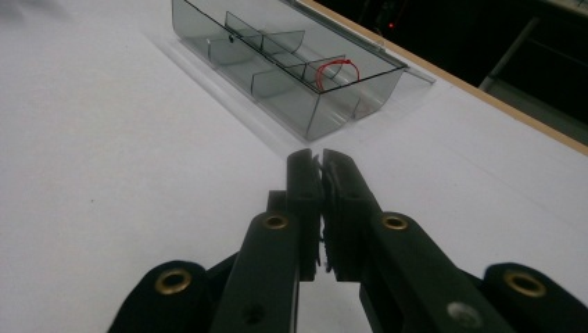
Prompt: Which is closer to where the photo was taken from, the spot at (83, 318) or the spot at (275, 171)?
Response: spot at (83, 318)

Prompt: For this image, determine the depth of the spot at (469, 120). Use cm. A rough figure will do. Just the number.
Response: 32

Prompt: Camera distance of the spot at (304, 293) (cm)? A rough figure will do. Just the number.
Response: 14

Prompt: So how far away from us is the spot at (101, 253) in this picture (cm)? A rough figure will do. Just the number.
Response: 13

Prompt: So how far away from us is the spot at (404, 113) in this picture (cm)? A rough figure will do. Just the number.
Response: 30

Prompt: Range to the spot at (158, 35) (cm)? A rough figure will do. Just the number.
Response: 29

